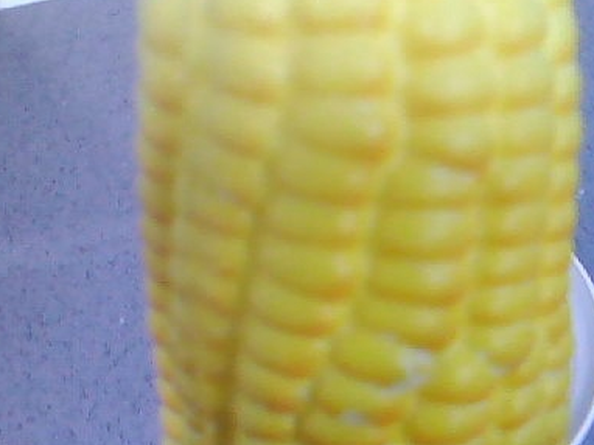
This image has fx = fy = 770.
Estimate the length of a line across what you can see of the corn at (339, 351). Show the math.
Real size ≈ 4.7 cm
Edges: (156, 351), (571, 351)
Size in the image = 571 − 156 = 415 px
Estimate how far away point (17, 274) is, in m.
0.526
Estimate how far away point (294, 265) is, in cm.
7.6
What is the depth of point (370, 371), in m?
0.078
